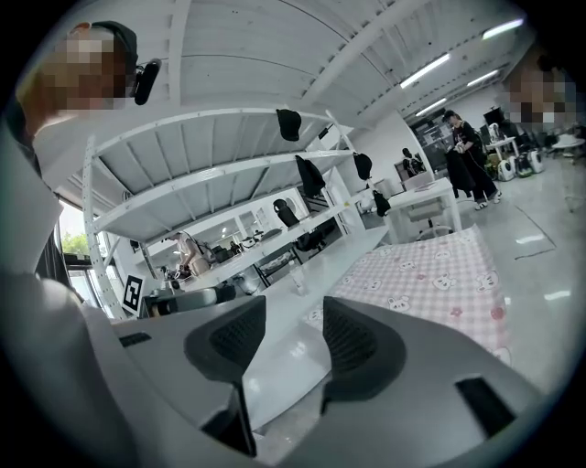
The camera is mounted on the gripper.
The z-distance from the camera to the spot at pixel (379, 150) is 3.616 m.
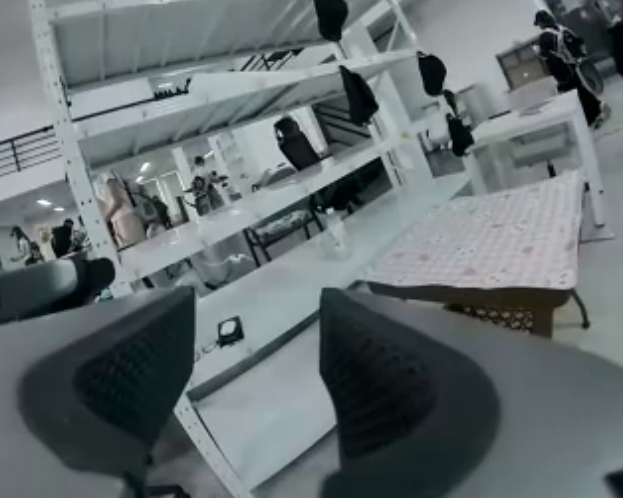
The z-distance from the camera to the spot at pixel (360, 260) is 1.250 m.
